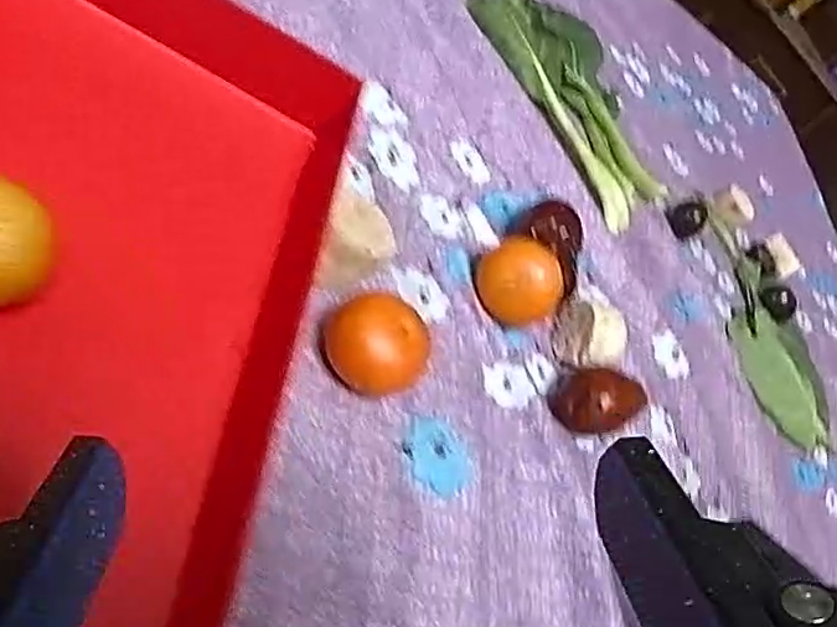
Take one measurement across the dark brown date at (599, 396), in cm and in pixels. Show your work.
True size ≈ 3.1 cm
Opposite edges: (567, 429), (623, 374)
Size in the image = √((623 - 567)² + (429 - 374)²) = 78 px
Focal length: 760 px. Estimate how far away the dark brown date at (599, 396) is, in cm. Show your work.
Distance = focal length · true size / size in the image = 760 · 3.1 / 78 = 30.2 cm
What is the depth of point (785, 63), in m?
1.457
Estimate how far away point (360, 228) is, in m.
0.252
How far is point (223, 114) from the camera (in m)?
0.277
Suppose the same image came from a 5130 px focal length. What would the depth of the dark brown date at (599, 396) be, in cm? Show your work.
Distance = focal length · true size / size in the image = 5130 · 3.1 / 78 = 203.9 cm
